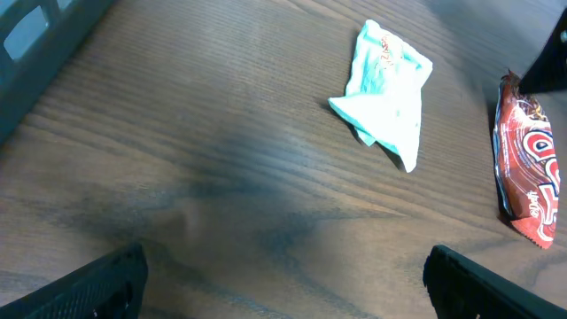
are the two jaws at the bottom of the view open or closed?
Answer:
wide open
I need to know: is the spot at pixel [73, 190] over 100 mm from the camera?
Answer:
yes
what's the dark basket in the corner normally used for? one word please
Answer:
storage
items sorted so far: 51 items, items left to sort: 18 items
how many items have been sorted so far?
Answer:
51 items
Looking at this photo, what's the depth of the packet at pixel [384, 93]? Tell me briefly.
Answer:
Close to 221 mm.
What's the range from the camera to the spot at pixel [249, 266]? Tell me briefly.
Answer:
The depth is 172 mm.
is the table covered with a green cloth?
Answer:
no, it's a bare brown wood-grain surface
Tell me the distance from the viewpoint to the spot at pixel [234, 90]. Tell me briefly.
Answer:
Approximately 213 mm.
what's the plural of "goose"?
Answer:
geese
